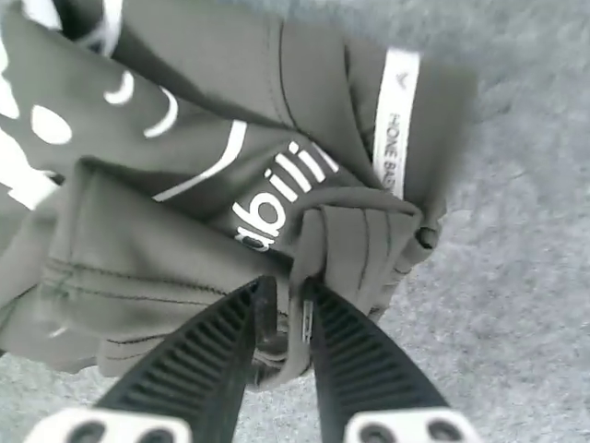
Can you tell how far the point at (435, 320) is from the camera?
That's 19 centimeters.
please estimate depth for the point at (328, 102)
It's 13 centimeters away.
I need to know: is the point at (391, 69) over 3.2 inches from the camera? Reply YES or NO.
YES
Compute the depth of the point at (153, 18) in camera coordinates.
Around 12 centimeters.
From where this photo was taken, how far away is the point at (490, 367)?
20 centimeters, roughly.
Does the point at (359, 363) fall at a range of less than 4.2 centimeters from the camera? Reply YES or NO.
NO
